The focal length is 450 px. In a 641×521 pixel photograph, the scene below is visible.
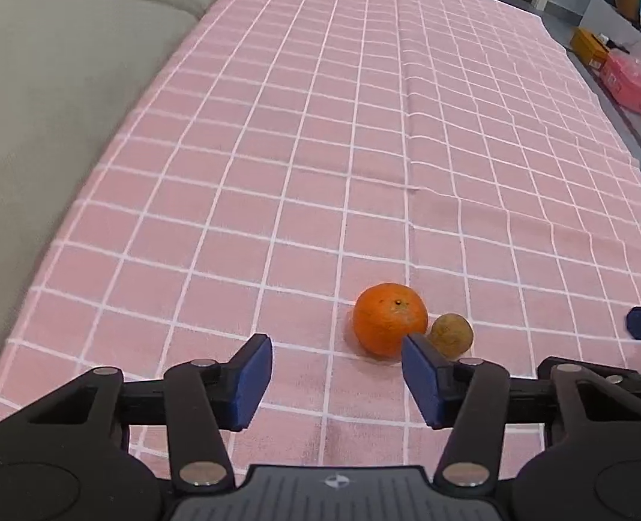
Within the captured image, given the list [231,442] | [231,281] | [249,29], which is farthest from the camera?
[249,29]

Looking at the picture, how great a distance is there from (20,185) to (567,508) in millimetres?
378

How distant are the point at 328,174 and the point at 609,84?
2008 millimetres

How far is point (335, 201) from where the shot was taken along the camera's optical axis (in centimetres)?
33.4

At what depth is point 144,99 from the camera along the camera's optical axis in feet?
1.230

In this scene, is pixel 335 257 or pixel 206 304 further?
pixel 335 257

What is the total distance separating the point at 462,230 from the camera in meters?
0.340

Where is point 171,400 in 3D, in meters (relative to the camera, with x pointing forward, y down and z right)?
(0.085, 0.029, -0.031)

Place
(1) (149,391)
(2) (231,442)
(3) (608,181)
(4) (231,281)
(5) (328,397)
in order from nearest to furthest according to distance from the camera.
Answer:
(1) (149,391) < (2) (231,442) < (5) (328,397) < (4) (231,281) < (3) (608,181)

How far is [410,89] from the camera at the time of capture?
1.507ft

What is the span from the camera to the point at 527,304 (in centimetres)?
30.8

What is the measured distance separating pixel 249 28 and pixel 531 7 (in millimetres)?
2649

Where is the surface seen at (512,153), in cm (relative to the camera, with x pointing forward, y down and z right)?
(42.5, -11.0, 19.9)

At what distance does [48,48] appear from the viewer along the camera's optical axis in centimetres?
40.8

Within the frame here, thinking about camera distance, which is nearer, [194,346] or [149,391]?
[149,391]

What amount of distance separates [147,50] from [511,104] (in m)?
0.446

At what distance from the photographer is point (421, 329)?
0.248 metres

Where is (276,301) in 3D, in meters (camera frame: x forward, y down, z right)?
(0.274, 0.025, -0.027)

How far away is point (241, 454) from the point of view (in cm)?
21.4

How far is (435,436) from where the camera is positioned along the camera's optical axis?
237mm

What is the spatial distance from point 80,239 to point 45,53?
0.297m

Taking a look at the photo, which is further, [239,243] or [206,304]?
[239,243]

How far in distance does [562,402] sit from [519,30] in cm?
84.2
